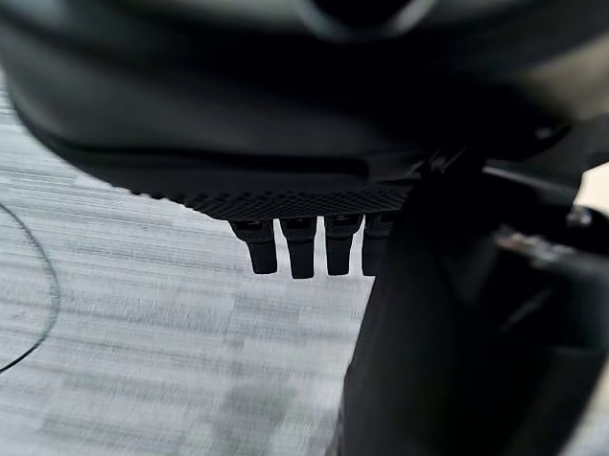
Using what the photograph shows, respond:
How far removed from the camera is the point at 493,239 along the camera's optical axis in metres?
0.059

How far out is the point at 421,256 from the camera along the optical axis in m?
0.066

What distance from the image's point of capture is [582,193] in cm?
29.5

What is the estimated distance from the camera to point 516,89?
0.049 metres

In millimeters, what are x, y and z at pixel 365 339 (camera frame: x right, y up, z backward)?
(18, -33, -84)

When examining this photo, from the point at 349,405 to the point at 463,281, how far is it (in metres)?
0.060

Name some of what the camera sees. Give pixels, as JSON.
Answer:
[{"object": "floor", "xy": [141, 363]}]

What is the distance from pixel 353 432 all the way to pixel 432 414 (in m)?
0.034

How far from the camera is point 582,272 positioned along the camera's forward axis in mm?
55

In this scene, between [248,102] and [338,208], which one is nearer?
[248,102]

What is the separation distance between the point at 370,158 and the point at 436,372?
51 millimetres

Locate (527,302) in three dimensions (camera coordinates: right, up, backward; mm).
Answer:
(47, -16, -59)

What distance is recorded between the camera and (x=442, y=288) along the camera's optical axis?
0.063m

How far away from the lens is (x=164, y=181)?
0.226ft

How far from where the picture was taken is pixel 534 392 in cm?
5.7

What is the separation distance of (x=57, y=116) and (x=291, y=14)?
4.6cm

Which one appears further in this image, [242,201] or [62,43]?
[242,201]
